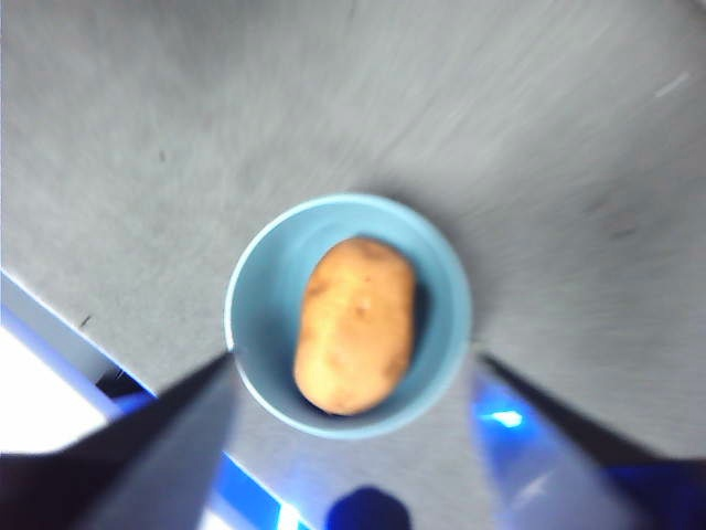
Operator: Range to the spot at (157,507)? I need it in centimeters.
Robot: Around 7.2cm.
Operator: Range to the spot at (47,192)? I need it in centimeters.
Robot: Around 30.1cm.
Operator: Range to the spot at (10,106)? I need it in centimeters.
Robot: Around 30.3cm.
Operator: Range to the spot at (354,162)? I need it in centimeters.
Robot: Around 30.3cm.
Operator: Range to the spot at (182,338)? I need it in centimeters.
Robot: Around 29.9cm.
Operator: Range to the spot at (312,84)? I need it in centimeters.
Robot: Around 30.3cm.
